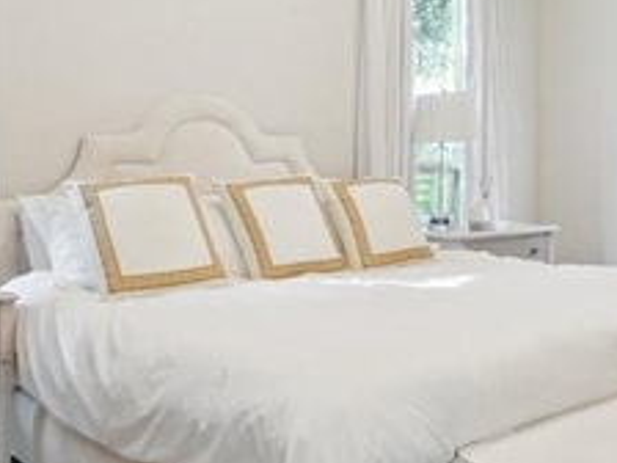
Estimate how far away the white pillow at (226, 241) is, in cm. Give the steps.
Endpoints: (210, 192), (240, 279)
Actual span ~ 36.3 cm
Span in the image = sqrt((240 - 210)**2 + (279 - 192)**2) = 92 px
Focal length ~ 900 px
Depth = focal length * actual span / span in the image = 900 * 36.3 / 92 = 355.1 cm
